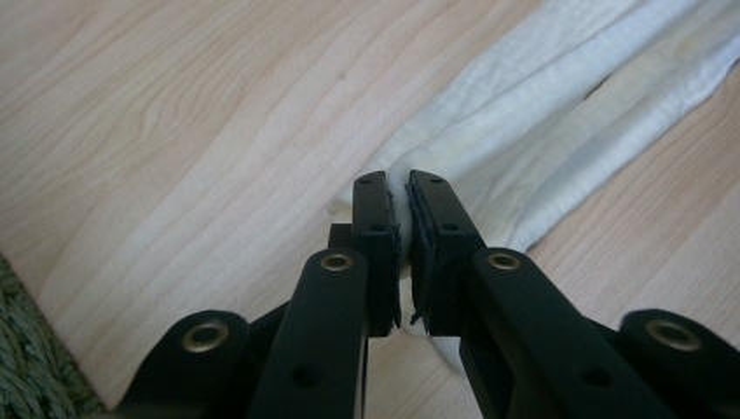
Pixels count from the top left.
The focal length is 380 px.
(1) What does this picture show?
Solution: A black two-jawed gripper is closed on a piece of white fabric lying on a light wood-grain surface, with something green and textured in the bottom left corner.
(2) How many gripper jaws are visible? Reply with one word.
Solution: Two
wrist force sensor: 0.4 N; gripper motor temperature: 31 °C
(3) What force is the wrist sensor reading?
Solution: 0.4 N
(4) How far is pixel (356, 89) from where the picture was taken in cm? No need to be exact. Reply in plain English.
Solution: Approximately 18 cm.
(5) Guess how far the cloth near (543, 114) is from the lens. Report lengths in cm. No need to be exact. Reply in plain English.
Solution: About 16 cm from the camera.
